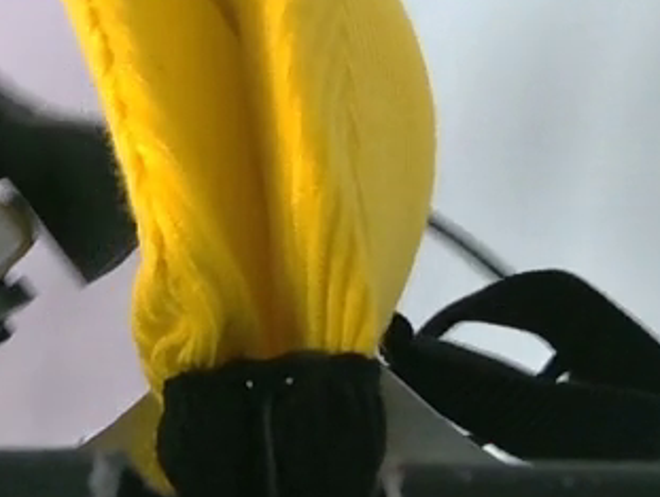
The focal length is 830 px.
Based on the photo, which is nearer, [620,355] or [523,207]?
[620,355]

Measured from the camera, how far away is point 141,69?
3.58 inches

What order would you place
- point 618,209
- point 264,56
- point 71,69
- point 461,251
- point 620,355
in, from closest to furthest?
point 264,56 → point 620,355 → point 618,209 → point 461,251 → point 71,69

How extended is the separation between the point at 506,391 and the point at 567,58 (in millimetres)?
333

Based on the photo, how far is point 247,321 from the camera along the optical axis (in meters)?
0.090

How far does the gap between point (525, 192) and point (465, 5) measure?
145mm

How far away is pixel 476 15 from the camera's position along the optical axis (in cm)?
53.0

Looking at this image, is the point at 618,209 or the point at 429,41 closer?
the point at 618,209

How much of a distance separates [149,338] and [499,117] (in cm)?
43.7

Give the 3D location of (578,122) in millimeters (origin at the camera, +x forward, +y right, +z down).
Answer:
(448, 133, -69)

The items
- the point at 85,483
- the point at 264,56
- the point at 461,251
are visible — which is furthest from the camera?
the point at 461,251

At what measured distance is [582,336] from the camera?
186 mm

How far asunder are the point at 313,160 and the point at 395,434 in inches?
1.20

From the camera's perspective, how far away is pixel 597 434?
0.563ft

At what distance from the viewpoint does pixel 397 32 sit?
12.4cm

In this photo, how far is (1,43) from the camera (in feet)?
2.163

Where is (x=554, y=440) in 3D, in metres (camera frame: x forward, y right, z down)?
(0.171, 0.045, 0.038)

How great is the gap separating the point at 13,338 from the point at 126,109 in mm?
707

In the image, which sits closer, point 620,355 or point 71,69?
point 620,355

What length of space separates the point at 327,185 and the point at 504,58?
44.0cm

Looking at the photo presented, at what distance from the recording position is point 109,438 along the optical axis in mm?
82

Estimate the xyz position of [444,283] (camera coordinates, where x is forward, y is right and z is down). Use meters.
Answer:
(0.524, 0.071, 0.020)

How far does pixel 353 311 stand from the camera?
0.298 ft
